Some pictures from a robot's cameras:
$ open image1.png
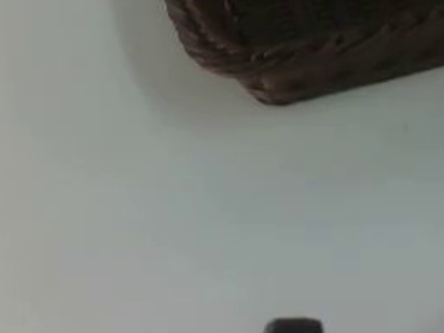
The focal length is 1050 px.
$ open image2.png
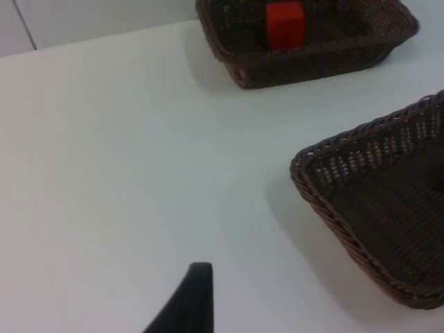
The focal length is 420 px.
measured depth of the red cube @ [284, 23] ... 0.61 meters
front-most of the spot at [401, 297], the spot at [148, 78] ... The spot at [401, 297]
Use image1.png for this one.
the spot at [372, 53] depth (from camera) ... 0.51 meters
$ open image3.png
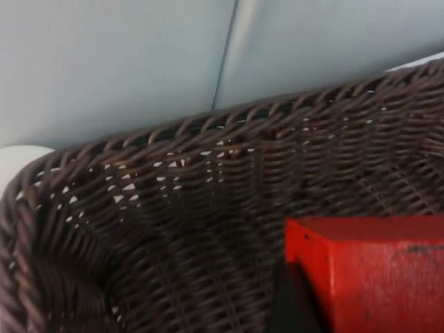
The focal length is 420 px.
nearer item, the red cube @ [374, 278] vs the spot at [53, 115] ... The red cube @ [374, 278]
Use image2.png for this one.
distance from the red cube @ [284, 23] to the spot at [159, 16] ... 0.23 meters
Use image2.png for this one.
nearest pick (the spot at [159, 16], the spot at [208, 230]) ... The spot at [208, 230]
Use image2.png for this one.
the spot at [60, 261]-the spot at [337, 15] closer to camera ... The spot at [60, 261]
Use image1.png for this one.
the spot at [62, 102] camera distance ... 0.58 meters
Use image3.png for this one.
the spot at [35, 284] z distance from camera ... 0.16 meters
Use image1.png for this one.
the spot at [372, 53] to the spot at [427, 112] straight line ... 0.06 meters
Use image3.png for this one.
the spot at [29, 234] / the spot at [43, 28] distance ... 0.09 meters
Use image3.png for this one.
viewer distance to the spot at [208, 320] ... 0.21 meters
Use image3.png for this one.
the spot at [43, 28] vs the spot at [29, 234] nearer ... The spot at [29, 234]
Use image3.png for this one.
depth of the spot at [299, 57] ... 0.30 meters
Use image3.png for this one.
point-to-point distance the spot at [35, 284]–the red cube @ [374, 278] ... 0.12 meters
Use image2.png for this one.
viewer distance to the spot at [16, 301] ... 0.42 meters
